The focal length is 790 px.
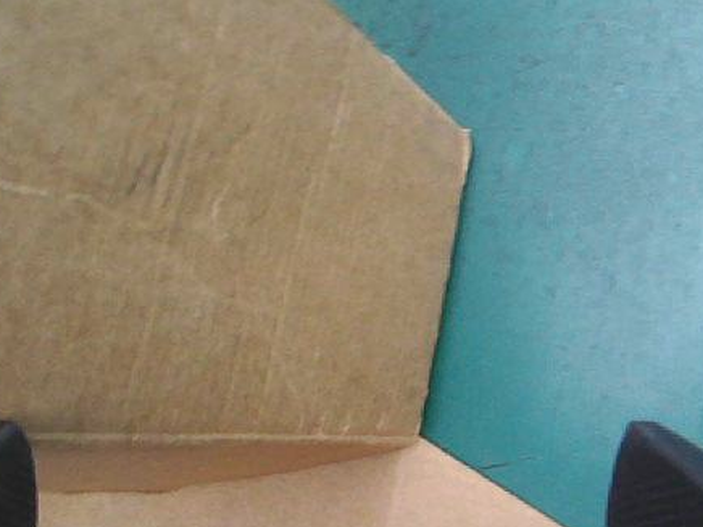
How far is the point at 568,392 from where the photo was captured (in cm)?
24.2

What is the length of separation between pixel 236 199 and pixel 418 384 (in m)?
0.111

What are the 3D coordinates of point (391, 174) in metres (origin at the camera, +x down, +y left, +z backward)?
(-0.025, -0.011, -0.222)

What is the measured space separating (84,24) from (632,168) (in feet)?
0.569

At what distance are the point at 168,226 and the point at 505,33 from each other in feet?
0.539

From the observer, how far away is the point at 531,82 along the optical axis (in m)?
0.263

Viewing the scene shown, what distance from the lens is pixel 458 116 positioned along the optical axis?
0.272 m

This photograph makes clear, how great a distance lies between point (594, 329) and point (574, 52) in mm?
88

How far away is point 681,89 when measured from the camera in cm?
24.3

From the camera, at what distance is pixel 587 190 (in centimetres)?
24.9

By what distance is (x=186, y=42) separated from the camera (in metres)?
0.147

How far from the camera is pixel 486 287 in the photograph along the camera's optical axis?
25.8cm

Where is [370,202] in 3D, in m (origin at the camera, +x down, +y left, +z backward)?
(-0.016, -0.005, -0.213)

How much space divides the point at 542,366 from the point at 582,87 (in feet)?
0.289

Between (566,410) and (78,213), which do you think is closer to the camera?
(78,213)

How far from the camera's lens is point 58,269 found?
0.417ft

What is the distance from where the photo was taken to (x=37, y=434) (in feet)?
0.414

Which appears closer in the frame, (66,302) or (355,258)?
(66,302)

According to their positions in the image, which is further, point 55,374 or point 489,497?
point 489,497

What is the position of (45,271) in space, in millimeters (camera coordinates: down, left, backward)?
(1, 49, -125)

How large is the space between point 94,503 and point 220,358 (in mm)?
180
